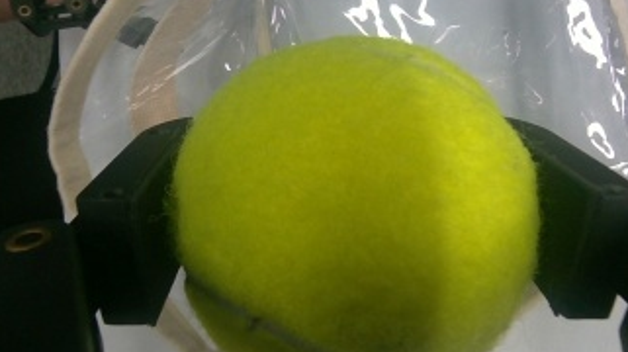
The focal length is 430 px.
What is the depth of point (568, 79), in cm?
28.0
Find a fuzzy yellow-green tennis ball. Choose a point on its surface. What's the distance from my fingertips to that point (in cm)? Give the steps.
Where the fingertips would meet: at (344, 179), depth ~ 11.2 cm
Fuzzy yellow-green tennis ball: at (355, 178), depth ~ 6.7 cm
Forward = object depth - fingertip depth = 6.7 - 11.2 = -4.5 cm
Right of the fingertips ~ -0.2 cm
Down from the fingertips ~ -0.3 cm
Straight-line distance = sqrt(forward**2 + right**2 + down**2) = sqrt((-4.5)**2 + (-0.2)**2 + (-0.3)**2) = 4.5 cm
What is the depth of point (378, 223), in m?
0.065
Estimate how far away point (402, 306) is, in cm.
6.4
